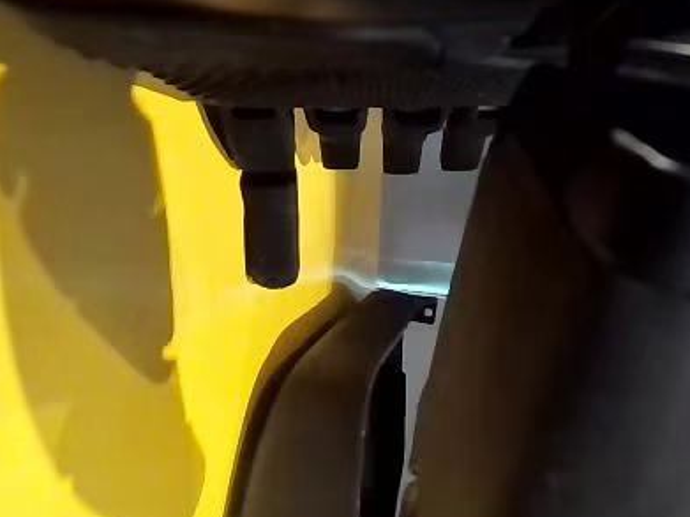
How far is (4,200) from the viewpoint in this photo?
0.070 metres

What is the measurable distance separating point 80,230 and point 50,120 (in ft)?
0.057

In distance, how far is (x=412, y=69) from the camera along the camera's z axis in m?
0.063

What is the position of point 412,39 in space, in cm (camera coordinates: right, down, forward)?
(0.7, -2.2, 5.3)

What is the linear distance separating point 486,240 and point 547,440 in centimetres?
2.0

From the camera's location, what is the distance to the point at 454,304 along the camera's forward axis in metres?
0.068

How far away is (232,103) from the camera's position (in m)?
0.083

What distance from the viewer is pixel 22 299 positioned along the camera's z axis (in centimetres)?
7.5

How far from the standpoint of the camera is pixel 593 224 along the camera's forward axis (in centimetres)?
4.1

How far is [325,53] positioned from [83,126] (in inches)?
1.88

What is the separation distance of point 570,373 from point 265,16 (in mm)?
41

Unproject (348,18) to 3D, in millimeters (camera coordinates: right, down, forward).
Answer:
(0, -22, 47)

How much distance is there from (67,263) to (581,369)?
74mm

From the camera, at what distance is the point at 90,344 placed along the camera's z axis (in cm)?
9.0

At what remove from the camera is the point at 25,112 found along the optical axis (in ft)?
0.235

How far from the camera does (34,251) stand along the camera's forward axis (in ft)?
0.249

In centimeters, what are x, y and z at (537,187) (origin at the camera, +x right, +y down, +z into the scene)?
(1.7, -0.6, 4.7)

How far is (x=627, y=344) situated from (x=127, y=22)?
0.053 meters
